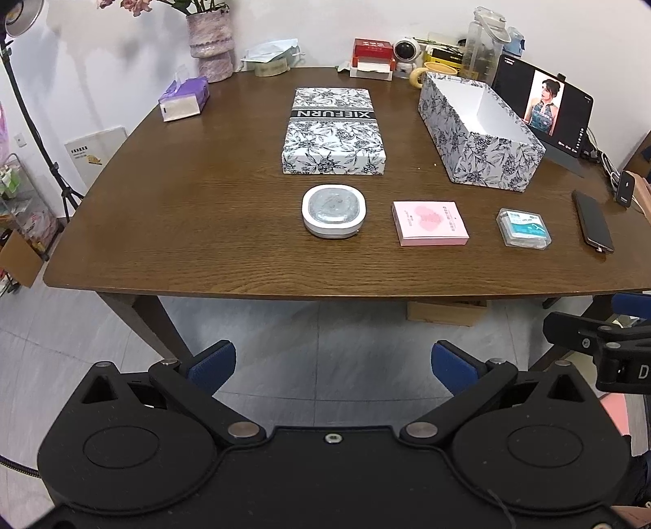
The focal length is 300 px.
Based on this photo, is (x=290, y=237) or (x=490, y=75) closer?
(x=290, y=237)

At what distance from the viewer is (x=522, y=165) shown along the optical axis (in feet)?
1.403

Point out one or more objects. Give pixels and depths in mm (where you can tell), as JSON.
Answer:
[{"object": "floral lid", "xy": [334, 131], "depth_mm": 488}, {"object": "clear floss-pick box", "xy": [524, 228]}, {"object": "pink flat box", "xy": [429, 223], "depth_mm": 397}, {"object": "white rounded case", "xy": [334, 210], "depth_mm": 383}, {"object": "brown table", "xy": [183, 228], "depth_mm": 410}, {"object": "open floral box", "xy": [480, 132]}]

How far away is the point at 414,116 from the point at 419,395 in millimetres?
905

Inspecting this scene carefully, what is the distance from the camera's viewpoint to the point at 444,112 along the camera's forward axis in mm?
478

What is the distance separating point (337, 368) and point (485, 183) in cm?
81.7

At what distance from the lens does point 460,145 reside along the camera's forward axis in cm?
42.4

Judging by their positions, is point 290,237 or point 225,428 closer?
point 225,428

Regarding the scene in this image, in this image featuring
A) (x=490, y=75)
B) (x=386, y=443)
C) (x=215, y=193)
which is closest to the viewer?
(x=386, y=443)

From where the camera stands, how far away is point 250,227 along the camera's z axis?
0.410 m

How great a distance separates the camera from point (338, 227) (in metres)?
0.374

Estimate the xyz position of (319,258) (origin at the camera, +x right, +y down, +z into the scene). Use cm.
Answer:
(-1.6, -1.2, 38.3)

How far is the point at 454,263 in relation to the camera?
0.384m

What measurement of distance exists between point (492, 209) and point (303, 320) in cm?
86.0

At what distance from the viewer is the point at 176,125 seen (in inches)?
23.39

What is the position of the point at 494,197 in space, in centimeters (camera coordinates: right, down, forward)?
(28.6, -12.3, 46.5)

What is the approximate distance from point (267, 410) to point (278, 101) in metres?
0.964

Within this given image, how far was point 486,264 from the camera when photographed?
384 mm
